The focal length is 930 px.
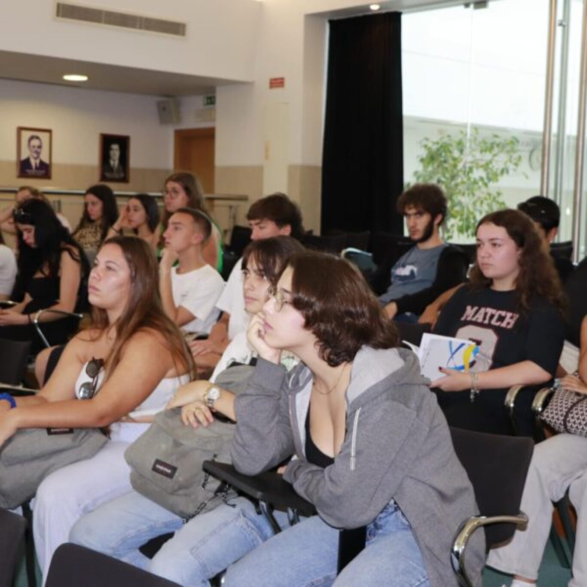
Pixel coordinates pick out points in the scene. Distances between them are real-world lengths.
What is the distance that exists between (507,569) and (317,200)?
23.5ft

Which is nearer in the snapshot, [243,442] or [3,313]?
[243,442]

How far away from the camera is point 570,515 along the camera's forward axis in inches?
135

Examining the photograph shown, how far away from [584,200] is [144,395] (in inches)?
231

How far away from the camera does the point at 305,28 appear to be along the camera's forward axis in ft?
31.6

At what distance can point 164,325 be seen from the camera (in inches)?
117

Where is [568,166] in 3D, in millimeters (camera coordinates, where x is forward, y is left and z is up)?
(8055, -2379, 1103)

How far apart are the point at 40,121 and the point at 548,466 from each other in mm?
9247

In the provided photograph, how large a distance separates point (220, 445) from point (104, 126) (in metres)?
9.66

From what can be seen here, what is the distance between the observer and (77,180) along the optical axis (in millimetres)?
11461

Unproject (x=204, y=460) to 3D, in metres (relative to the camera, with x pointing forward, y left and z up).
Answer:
(2.47, 0.24, -0.44)

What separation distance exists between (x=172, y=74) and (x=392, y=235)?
3.48 m

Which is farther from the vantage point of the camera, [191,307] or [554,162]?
[554,162]

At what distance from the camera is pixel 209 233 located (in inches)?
187

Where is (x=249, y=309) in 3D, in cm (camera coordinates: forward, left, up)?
(299, 14, -5)

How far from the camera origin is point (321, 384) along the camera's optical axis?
230 centimetres

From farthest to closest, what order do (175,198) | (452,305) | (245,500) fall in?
(175,198) → (452,305) → (245,500)

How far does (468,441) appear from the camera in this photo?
2484mm

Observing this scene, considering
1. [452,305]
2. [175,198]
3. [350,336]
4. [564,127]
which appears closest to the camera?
[350,336]

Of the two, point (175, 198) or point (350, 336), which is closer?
point (350, 336)

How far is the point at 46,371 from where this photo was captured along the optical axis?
3.53 meters

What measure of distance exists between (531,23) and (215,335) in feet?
17.7

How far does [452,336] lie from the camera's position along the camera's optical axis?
373 cm
